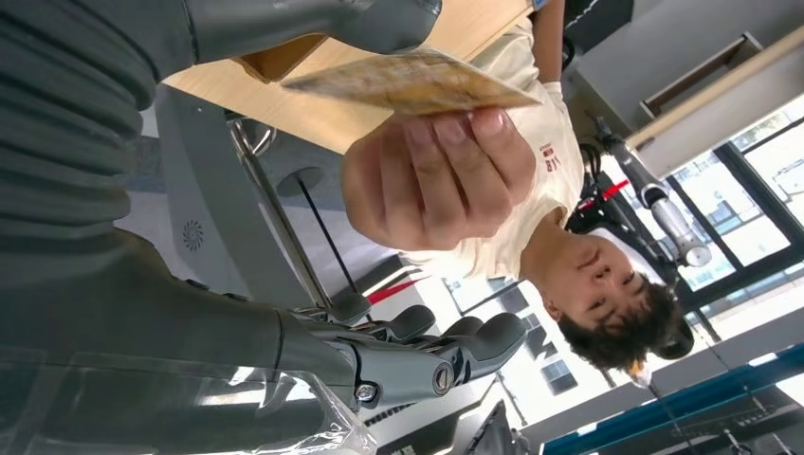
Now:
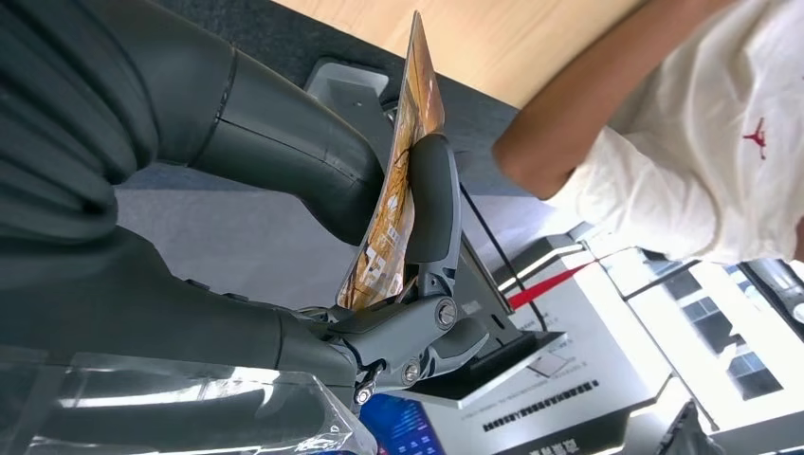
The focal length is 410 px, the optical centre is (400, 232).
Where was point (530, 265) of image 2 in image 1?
[377, 284]
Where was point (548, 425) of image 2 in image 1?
[387, 435]
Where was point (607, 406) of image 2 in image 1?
[441, 411]
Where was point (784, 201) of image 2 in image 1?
[513, 236]
